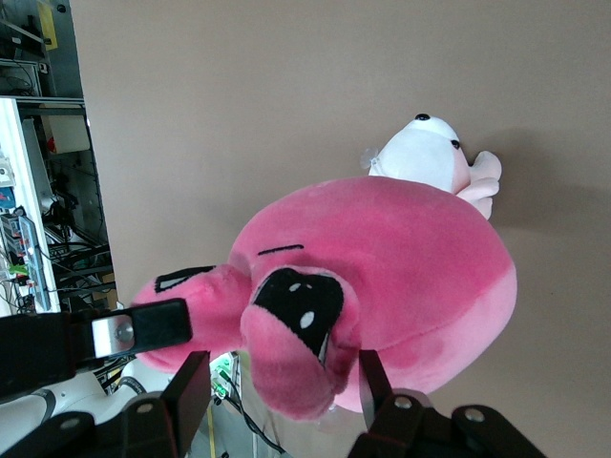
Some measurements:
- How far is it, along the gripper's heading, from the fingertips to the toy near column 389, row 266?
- 2.5 cm
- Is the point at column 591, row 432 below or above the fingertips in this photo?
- Below
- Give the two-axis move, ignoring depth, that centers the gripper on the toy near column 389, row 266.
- Right by 5.2 cm, up by 3.9 cm
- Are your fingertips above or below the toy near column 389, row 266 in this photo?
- Below
